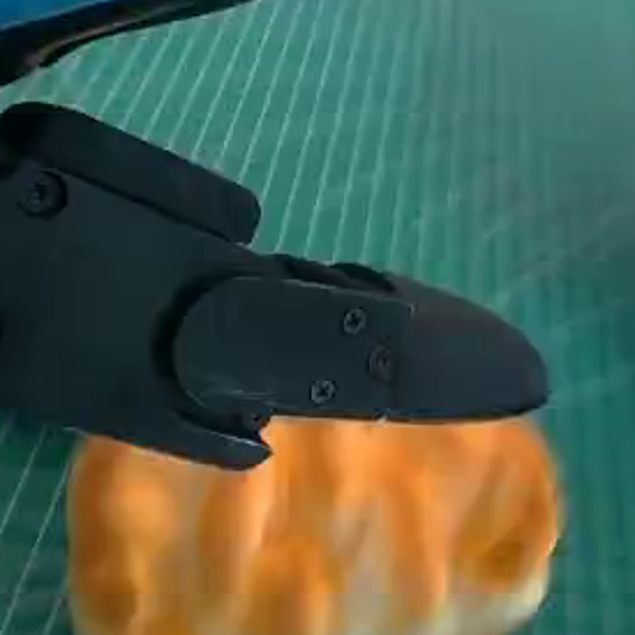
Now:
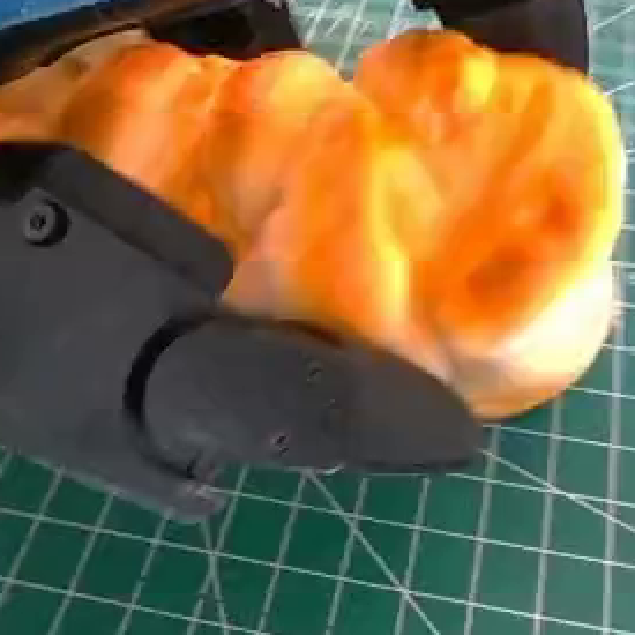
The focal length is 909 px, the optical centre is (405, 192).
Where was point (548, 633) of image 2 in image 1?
out of view
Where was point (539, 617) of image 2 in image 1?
out of view
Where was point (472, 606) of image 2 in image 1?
out of view
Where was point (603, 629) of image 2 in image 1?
out of view
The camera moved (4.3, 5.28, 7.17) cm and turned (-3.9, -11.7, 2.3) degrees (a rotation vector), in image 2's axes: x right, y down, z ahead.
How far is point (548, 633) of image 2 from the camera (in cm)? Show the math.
Match in image 1: out of view, so can't triangulate
Depth by eye: about 13.4 cm
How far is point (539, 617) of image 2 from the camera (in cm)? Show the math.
Match in image 1: out of view, so can't triangulate
Depth by eye: about 13.6 cm
